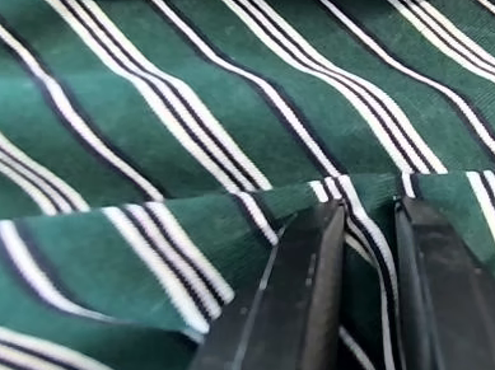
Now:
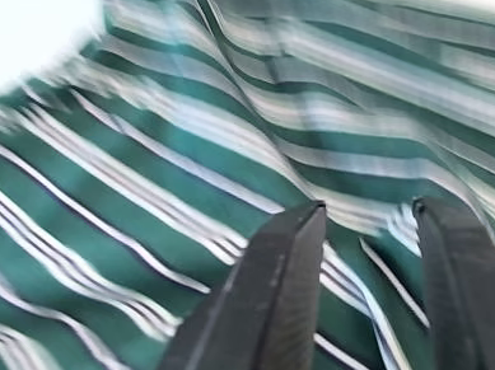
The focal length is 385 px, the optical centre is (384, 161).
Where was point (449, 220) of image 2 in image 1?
on the gripper
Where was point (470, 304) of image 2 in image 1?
on the gripper
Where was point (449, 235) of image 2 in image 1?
on the gripper
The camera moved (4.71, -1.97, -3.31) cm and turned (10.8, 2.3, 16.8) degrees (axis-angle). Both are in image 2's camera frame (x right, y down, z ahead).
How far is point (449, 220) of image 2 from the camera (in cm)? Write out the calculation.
In image 1: it moves with the camera, so can't triangulate
Estimated depth ≈ 8.0 cm
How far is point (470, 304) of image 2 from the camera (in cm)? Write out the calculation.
In image 1: it moves with the camera, so can't triangulate
Estimated depth ≈ 6.1 cm
